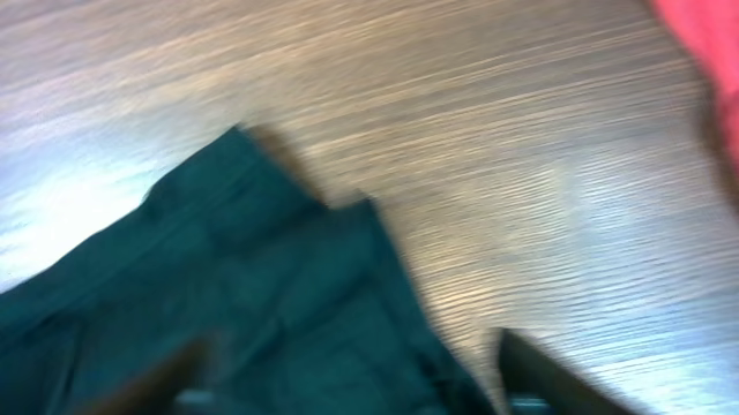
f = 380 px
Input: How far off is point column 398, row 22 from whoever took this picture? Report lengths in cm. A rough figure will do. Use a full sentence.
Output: Point column 398, row 22 is at a depth of 24 cm.
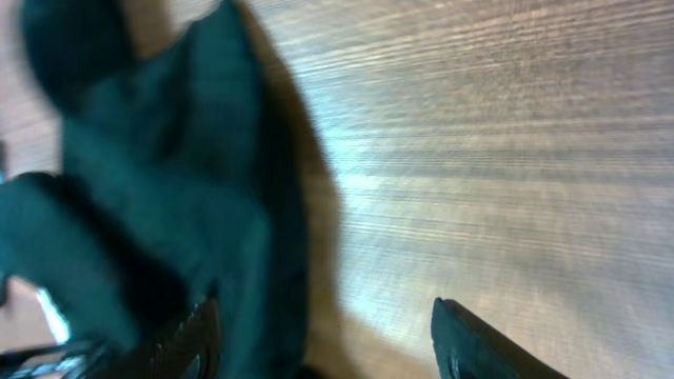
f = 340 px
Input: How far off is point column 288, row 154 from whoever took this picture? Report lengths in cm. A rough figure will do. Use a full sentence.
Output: Point column 288, row 154 is at a depth of 20 cm.
